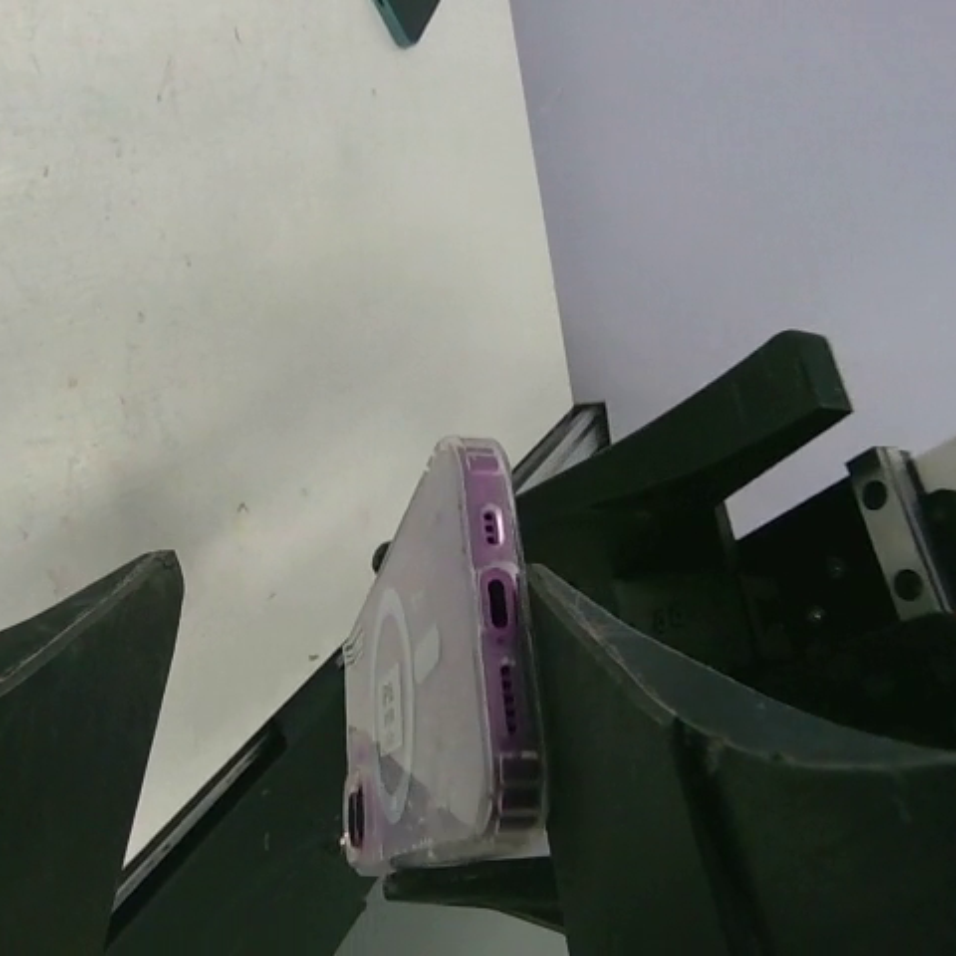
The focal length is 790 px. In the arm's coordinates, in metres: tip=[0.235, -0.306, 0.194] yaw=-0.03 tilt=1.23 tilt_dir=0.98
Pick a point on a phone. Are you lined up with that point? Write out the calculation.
Phone: at (445, 761)
Going straight down, the gripper lands at: (342, 577)
Gap right in the image ~ 0.006 m
Gap up in the image ~ -0.033 m
Image right, in the arm's axes = (cos(yaw), sin(yaw)) = (cos(-0.03), sin(-0.03)) = (1.000, -0.030)
Image up, in the arm's axes = (-sin(yaw), cos(yaw)) = (0.030, 1.000)
Move = gap right * image right + gap up * image up = 0.006 * (1.000, -0.030) + (-0.033) * (0.030, 1.000) = (0.005, -0.033) m
Goal = tip + move = (0.235, -0.306) + (0.005, -0.033) = (0.240, -0.339) m
Distance to move = sqrt(0.005**2 + (-0.033)**2) = 0.033 m
Lined up (within 0.02 m)? 0.033 >= 0.02, so no
